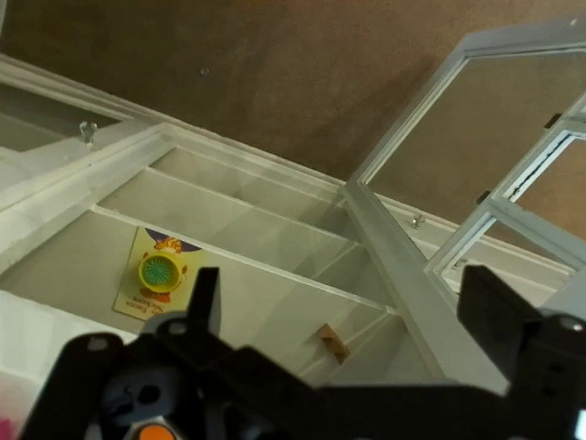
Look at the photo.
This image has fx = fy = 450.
Of the two, the spot at (168, 240) and the spot at (317, 134), the farther is the spot at (317, 134).
Between the spot at (267, 250) and the spot at (374, 314), the nearer to the camera turns out to be the spot at (374, 314).
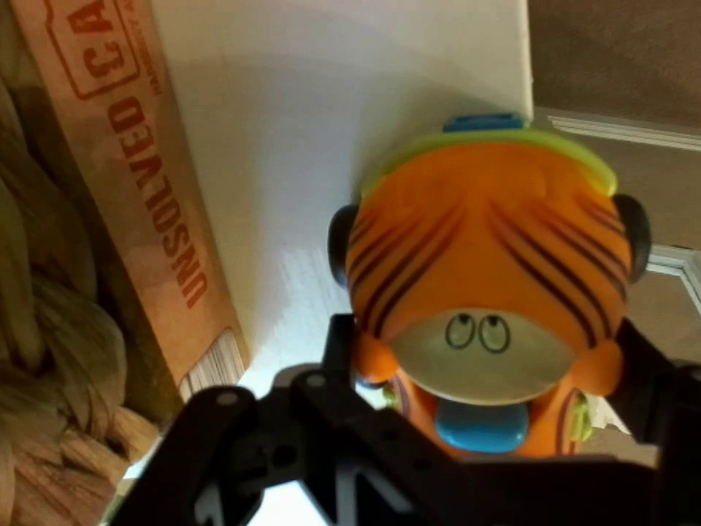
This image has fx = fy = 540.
Of the two, the spot at (161, 253) and the spot at (9, 74), the farther is the spot at (161, 253).
Between the spot at (385, 135) and the spot at (415, 199), the nearer to the camera turns out to be the spot at (415, 199).
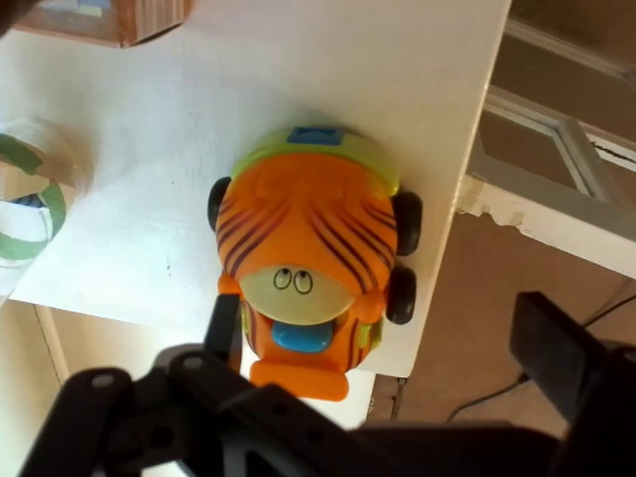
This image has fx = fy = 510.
Of the two, the spot at (355, 260) and the spot at (382, 146), the farther is the spot at (382, 146).
Between the spot at (520, 32) and the spot at (232, 153), the nearer to the camera turns out to be the spot at (232, 153).
